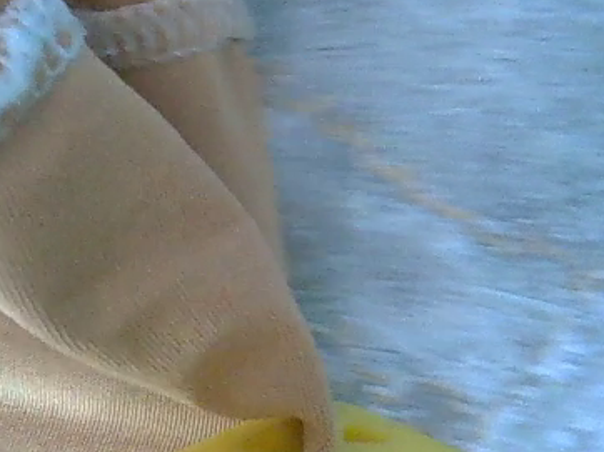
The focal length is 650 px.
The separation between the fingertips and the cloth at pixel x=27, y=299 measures 44 mm.
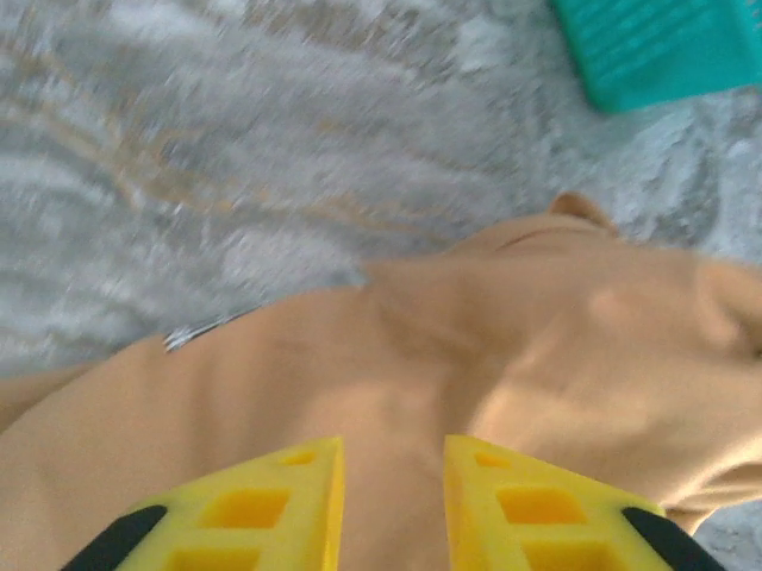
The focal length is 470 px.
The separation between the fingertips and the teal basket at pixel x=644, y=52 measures 281 mm.
